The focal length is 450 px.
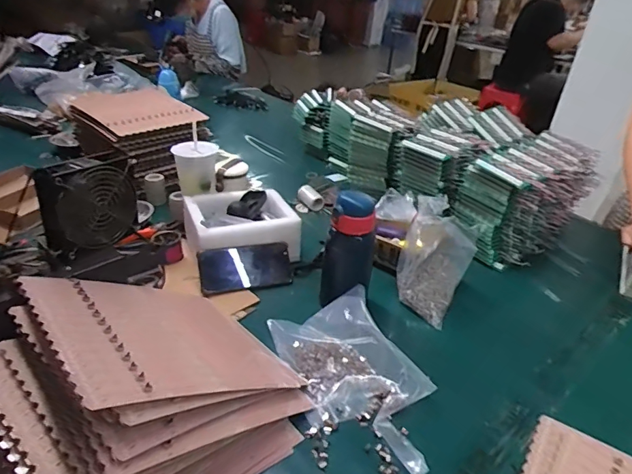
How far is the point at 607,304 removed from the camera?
89.1 cm

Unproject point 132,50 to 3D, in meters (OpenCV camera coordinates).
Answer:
(-1.058, -1.074, 2.583)

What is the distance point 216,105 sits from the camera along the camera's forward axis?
1933 millimetres

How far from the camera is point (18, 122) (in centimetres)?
129.0

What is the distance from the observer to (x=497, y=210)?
87.8cm

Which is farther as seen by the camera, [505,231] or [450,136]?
[450,136]

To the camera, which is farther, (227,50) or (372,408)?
(227,50)

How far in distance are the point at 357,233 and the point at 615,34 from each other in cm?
198.3

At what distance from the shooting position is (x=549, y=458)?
55.9 centimetres

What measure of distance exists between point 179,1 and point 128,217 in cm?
221.4

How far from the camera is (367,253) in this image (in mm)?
713

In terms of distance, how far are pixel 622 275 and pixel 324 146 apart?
0.80 m

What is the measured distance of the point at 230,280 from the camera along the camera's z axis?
30.71 inches

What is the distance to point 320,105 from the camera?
1346 mm

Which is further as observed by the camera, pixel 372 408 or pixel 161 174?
pixel 161 174

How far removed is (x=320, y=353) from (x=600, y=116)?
2.06m

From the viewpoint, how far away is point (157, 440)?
0.42 m

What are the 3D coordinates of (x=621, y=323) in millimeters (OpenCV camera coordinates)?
(526, 148, 784)

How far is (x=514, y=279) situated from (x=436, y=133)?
0.36 metres

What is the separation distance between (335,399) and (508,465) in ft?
0.73

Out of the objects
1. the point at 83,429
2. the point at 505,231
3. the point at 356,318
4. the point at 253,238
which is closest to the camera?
the point at 83,429

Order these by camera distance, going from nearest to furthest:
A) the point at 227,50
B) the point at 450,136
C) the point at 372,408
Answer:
1. the point at 372,408
2. the point at 450,136
3. the point at 227,50

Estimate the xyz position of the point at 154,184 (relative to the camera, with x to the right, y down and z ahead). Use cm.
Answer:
(-38.7, -12.6, 107.3)
